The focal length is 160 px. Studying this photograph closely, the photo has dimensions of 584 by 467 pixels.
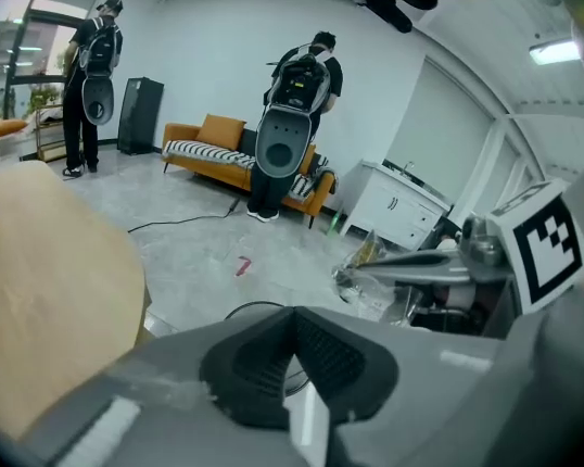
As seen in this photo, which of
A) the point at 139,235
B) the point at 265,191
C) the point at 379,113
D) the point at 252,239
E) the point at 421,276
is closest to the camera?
the point at 421,276

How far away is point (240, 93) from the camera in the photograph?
144.8 centimetres

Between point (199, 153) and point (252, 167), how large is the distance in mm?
532

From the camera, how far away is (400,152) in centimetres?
159.4

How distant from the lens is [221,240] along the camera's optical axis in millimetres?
928

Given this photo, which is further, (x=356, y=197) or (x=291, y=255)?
(x=356, y=197)

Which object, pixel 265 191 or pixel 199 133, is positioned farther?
pixel 199 133

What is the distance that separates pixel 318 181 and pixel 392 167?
45.32 inches

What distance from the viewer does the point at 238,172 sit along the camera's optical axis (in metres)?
1.25

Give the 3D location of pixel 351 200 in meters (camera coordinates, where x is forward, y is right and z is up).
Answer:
(1.596, 0.607, 0.336)

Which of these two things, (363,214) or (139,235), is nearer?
(139,235)

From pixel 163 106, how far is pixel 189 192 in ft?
5.43

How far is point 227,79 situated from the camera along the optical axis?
1367mm

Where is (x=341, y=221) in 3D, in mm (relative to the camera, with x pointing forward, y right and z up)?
(1896, 589, 146)

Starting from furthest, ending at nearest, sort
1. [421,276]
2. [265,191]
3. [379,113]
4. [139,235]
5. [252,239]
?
[379,113] → [265,191] → [252,239] → [139,235] → [421,276]

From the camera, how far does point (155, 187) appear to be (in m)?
1.12

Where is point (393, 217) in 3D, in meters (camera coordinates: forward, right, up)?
(1.445, 0.991, 0.146)

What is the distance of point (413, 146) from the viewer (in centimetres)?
152.9

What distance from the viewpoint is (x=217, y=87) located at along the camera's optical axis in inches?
55.67

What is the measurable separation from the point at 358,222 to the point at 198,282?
141.1cm

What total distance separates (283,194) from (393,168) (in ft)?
4.77

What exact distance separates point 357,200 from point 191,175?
176.9 cm

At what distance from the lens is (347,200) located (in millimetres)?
1683
